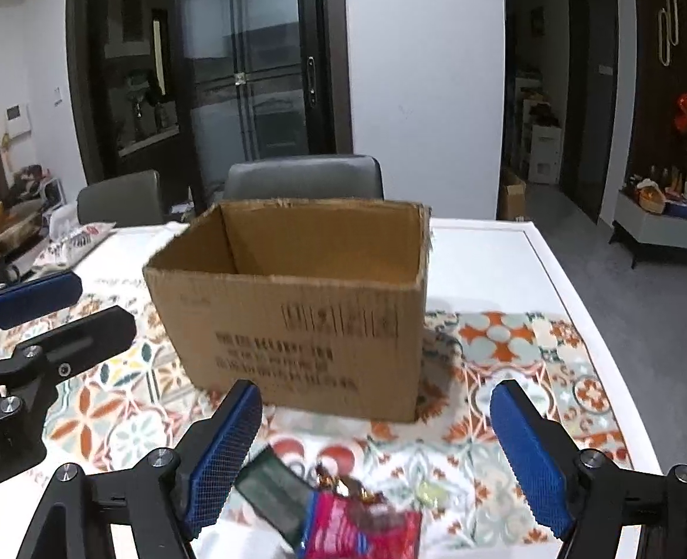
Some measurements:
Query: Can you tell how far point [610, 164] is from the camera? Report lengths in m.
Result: Somewhere near 1.989 m.
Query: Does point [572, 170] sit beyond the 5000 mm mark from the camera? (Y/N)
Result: N.
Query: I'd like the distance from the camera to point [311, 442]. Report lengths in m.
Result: It's 0.295 m away.
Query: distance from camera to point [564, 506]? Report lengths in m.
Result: Its depth is about 0.056 m.
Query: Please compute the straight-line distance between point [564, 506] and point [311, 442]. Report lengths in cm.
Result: Straight line: 26.7 cm.
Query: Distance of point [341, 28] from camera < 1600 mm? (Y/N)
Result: Y.
